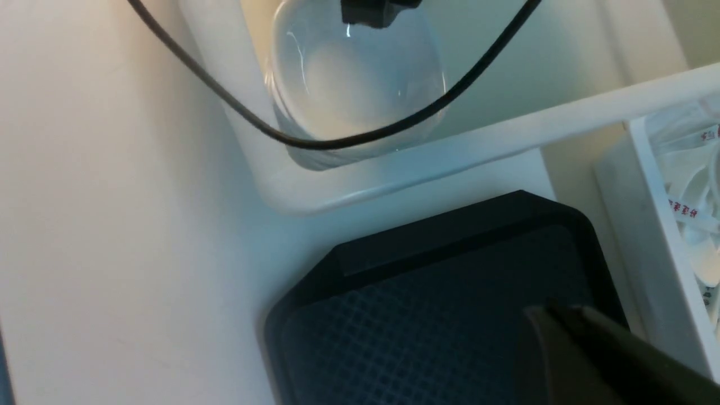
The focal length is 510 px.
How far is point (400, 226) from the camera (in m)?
0.42
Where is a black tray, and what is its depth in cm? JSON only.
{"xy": [394, 327], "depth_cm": 40.7}
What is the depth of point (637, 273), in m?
0.45
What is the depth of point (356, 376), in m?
0.40
